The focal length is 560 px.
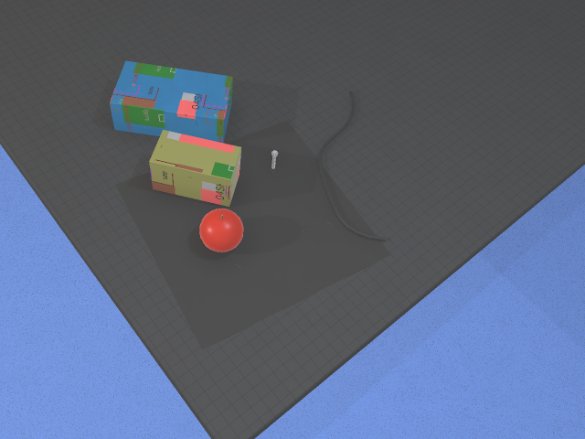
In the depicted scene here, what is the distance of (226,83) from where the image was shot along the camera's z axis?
904 mm

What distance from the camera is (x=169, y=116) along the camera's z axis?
86.5cm

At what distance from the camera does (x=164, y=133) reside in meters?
0.822

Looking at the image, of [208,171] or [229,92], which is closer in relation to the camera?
[208,171]

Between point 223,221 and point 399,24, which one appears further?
point 399,24

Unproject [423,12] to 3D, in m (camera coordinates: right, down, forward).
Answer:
(0.269, -0.427, 1.176)

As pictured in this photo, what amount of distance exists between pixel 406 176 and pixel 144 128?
0.431 m

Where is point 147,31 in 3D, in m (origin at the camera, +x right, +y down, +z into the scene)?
(-0.273, -0.353, 1.042)

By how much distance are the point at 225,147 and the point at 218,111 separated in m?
0.080

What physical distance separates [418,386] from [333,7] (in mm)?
1004

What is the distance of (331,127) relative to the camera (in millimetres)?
966

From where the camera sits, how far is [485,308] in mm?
1709

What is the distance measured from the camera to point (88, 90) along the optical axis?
94.3 centimetres

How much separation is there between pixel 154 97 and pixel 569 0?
3.118 feet

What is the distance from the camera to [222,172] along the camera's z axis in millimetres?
797

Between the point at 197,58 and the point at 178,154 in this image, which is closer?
the point at 178,154

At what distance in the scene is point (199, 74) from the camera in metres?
0.908
